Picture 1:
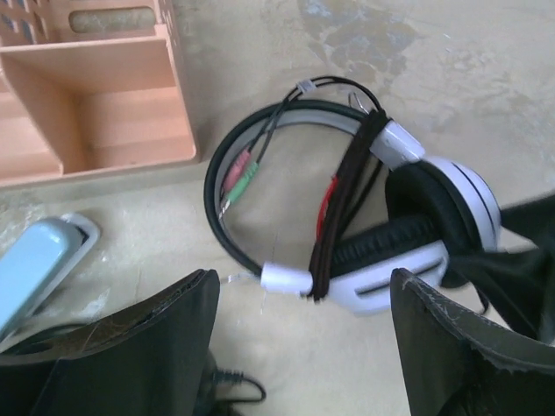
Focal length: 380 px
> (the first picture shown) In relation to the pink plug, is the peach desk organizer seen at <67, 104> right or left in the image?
left
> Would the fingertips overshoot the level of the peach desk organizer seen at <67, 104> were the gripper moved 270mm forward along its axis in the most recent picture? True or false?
True
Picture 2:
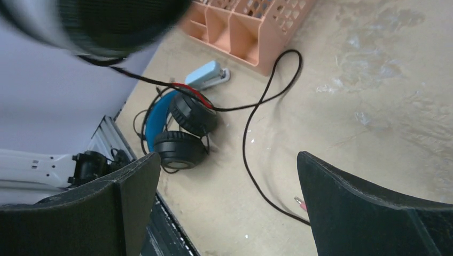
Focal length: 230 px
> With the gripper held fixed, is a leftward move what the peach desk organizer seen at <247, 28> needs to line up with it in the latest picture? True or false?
True
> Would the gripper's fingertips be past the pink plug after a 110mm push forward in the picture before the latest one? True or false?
False
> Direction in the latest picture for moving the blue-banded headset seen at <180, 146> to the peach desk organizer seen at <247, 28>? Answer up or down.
up
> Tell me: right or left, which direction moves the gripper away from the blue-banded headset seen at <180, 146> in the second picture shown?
right
